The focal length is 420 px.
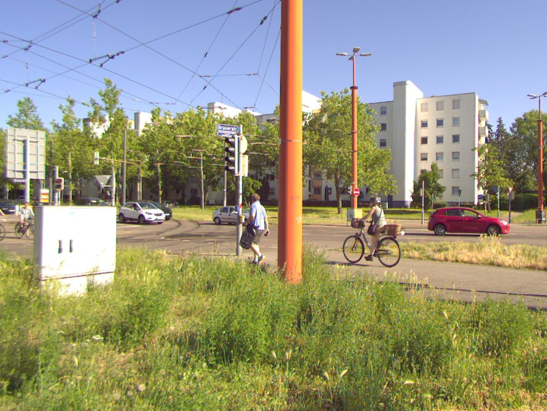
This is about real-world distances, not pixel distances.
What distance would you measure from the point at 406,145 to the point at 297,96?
2561 inches

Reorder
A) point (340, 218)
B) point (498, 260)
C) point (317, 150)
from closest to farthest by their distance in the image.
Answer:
point (498, 260), point (340, 218), point (317, 150)

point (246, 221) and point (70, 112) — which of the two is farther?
point (70, 112)

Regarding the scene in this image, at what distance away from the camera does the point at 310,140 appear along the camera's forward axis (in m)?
54.2

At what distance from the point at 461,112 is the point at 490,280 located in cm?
6724

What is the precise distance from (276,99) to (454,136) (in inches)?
2825

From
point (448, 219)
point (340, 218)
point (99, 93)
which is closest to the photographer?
point (448, 219)

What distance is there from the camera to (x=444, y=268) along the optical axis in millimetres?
9317

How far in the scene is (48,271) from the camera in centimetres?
688

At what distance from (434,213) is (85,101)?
38.6 metres

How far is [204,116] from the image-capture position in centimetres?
5589

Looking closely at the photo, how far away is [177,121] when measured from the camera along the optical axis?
6635cm

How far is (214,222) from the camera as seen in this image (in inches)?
1242

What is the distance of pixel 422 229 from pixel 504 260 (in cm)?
1151

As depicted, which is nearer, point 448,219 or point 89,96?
point 448,219

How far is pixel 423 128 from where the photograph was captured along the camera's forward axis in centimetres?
7071

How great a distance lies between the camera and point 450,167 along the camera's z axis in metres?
68.4

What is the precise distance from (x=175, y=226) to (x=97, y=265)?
65.0ft

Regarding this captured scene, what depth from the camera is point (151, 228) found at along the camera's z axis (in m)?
26.2

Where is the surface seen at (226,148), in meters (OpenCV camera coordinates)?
(-1.37, -1.64, 12.84)

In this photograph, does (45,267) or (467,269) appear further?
(467,269)

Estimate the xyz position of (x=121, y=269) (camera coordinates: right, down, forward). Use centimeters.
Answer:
(-316, 129, 931)

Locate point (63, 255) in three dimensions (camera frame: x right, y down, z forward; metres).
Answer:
(-3.29, 0.75, 7.05)
